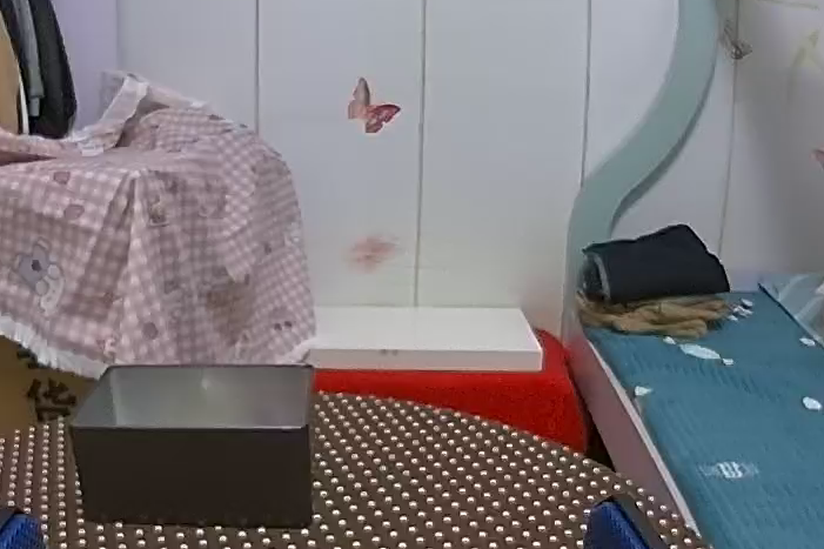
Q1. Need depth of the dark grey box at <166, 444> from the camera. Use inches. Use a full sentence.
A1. Relative to the camera, the dark grey box at <166, 444> sits at a depth of 16.2 in.

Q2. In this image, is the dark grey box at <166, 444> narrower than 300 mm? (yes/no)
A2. Yes.

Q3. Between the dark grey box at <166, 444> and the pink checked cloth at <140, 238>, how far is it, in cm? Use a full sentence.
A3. From the pink checked cloth at <140, 238> to the dark grey box at <166, 444> it is 69.5 cm.

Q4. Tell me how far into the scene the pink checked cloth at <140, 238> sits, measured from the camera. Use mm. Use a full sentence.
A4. The distance between the lens and the pink checked cloth at <140, 238> is 1058 mm.

